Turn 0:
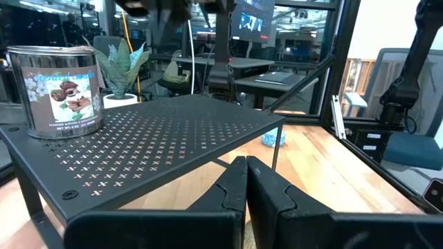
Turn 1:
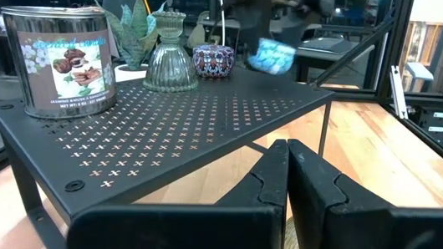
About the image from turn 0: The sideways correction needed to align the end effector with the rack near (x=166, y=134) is 8 centimeters to the left.
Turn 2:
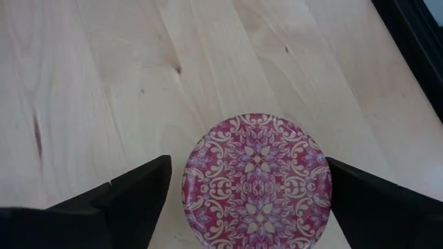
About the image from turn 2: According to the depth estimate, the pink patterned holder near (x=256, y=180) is 9 centimeters from the camera.
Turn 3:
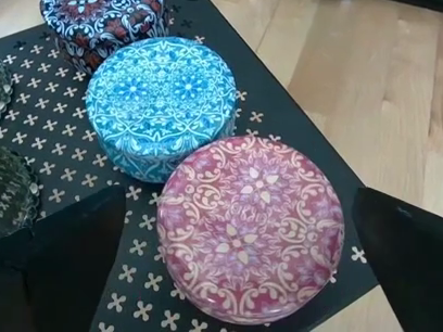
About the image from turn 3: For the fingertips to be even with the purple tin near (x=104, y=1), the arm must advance 8 centimeters.
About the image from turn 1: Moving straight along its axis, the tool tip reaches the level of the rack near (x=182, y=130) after 12 centimeters.
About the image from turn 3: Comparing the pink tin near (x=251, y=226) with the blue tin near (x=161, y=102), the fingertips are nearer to the pink tin.
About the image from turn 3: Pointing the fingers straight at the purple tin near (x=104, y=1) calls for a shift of 6 centimeters to the left and 6 centimeters up.
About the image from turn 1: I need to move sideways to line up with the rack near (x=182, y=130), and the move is 8 centimeters to the left.
